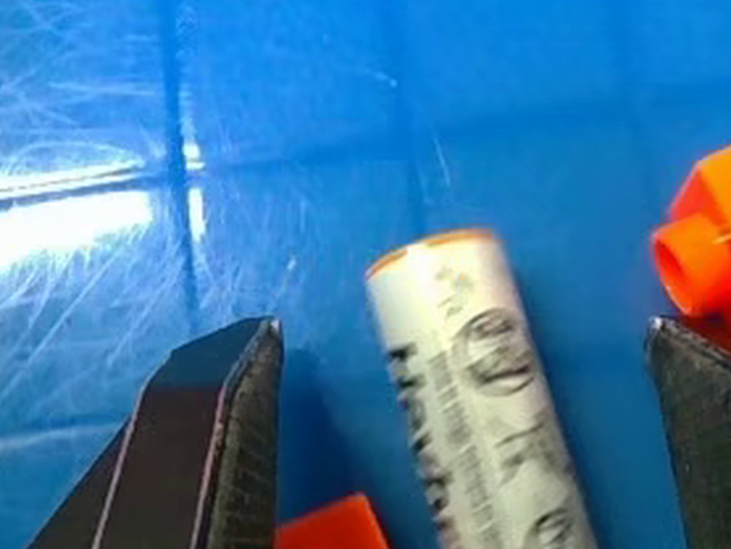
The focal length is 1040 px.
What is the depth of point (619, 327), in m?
0.11
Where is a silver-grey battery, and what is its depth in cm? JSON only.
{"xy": [508, 510], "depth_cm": 9.8}
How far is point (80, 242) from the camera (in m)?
0.12
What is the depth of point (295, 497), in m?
0.11
